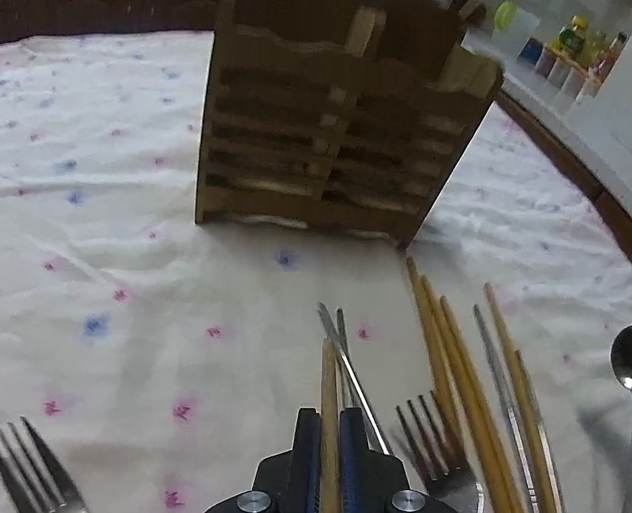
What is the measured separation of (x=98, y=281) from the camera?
0.21 metres

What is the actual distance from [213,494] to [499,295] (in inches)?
8.84

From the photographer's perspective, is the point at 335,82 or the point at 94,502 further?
the point at 335,82

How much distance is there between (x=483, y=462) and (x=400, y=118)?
0.19 m

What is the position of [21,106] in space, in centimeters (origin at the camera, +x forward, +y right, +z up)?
(30.7, -27.3, 15.2)

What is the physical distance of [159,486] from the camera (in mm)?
145

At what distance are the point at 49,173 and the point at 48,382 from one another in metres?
0.17

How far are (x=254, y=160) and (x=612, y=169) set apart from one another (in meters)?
0.50

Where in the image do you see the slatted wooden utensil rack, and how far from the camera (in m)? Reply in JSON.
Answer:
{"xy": [343, 123], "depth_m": 0.225}

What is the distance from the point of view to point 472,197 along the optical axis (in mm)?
363

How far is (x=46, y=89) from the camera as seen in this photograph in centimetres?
33.7

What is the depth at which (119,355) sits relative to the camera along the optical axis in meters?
0.18

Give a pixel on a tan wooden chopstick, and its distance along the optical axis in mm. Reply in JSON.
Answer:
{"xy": [328, 393], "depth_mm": 186}

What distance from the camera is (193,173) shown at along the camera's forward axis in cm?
29.1

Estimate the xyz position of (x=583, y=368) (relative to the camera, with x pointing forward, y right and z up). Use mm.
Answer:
(247, 190, -73)

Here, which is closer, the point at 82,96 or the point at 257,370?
the point at 257,370

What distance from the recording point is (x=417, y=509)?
72 mm

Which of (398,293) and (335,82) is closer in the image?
(335,82)

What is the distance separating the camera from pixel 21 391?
0.15 meters
